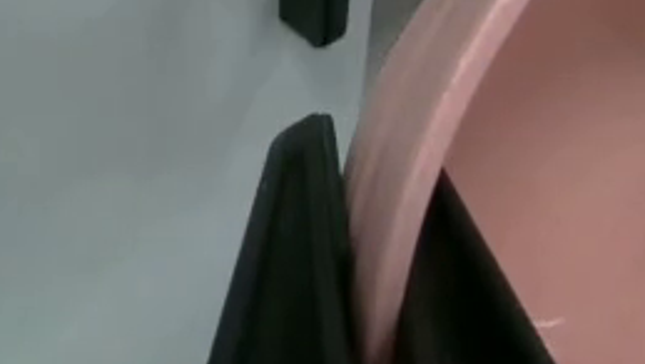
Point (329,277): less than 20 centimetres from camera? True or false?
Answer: true
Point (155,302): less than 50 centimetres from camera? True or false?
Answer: true
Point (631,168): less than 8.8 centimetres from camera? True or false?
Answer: false
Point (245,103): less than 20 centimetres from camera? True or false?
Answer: false
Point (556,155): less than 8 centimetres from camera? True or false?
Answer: false
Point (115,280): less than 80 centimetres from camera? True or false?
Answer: true
